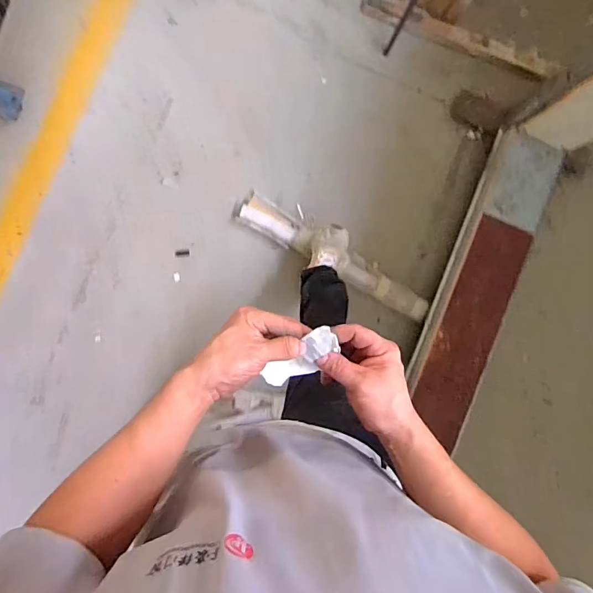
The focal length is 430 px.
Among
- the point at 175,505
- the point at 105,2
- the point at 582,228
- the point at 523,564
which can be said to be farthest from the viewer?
the point at 582,228

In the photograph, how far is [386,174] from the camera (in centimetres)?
159.6

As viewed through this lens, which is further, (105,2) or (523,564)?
(105,2)

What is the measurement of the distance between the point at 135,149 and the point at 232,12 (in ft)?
1.97

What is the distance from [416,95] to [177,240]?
1.01 meters

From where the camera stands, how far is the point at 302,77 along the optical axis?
1555 mm

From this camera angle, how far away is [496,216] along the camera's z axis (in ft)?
4.84

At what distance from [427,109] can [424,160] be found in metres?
0.18

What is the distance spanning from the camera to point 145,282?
1.45 meters

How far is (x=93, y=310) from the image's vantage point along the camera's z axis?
56.87 inches

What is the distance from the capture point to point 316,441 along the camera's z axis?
0.53 metres

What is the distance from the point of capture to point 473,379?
1.48 m

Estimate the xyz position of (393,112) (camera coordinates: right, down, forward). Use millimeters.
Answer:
(359, -684, 1582)

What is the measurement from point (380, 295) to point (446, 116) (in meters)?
0.70

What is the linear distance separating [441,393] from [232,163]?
1.09 meters

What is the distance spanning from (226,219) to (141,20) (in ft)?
2.37

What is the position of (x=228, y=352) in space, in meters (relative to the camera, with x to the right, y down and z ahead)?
(-0.070, 0.058, 0.439)

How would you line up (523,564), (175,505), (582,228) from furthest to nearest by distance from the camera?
(582,228) > (175,505) > (523,564)

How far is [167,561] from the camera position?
1.002ft

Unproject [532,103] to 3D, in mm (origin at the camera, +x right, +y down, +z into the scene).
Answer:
(753, -616, 1357)

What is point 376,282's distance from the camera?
151.3 cm

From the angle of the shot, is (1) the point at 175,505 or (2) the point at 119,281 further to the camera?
(2) the point at 119,281

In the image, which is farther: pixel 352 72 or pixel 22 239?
pixel 352 72
